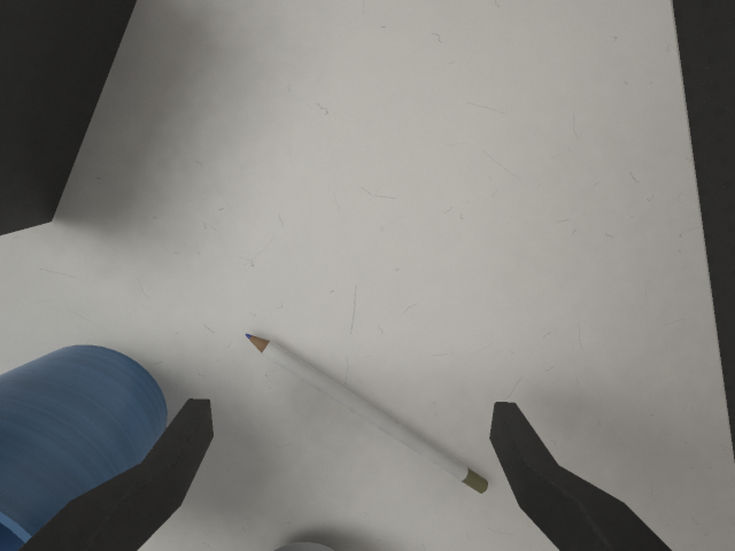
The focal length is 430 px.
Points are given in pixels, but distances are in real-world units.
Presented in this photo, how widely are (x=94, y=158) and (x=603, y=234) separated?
203mm

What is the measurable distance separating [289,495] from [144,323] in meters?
0.110

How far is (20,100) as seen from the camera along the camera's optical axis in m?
0.125

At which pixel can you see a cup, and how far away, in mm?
[70,432], 139 mm

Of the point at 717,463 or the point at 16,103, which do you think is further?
the point at 717,463

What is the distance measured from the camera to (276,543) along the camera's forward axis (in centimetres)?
22.5

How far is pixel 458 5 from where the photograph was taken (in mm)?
150

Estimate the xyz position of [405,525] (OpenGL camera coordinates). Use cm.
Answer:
(2.0, -12.8, -22.2)

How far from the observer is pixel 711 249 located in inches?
42.35

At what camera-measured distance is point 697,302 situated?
0.604ft

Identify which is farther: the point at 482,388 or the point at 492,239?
the point at 482,388

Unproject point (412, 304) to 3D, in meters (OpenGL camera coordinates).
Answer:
(0.019, -0.013, -0.184)

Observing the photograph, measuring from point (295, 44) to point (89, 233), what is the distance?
0.364ft

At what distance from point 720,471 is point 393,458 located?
16.1 centimetres

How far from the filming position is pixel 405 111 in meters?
0.161

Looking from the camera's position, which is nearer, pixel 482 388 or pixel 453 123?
pixel 453 123

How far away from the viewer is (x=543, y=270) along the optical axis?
0.180 meters

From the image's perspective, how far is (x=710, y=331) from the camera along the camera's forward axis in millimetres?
188
